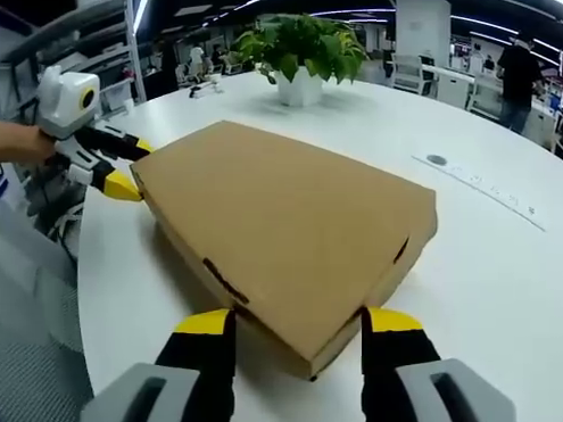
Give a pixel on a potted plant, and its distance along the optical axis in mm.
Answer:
(297, 51), 532 mm

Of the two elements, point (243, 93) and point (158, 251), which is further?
point (243, 93)

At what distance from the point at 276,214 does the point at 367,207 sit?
5.8 cm

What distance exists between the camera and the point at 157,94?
237.7 centimetres

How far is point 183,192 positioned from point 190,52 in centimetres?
668.1

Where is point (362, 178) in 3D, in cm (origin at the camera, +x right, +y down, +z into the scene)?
(6.0, -2.5, 17.2)

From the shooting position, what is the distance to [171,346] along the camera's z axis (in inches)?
2.92

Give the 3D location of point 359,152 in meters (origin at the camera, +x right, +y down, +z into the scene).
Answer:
(0.142, -0.106, 0.412)

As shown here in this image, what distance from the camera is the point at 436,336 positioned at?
153 mm

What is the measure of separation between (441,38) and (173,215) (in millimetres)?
5848

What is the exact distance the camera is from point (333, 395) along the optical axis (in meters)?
0.135

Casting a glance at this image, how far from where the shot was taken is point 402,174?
346 millimetres

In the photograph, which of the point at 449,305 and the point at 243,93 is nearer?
the point at 449,305

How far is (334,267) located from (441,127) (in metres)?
0.614

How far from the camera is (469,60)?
300.8cm

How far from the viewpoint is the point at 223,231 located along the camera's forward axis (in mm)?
144

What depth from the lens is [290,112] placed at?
639mm

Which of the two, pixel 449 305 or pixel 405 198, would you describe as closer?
pixel 405 198

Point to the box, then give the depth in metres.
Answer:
[289,228], 0.139 metres
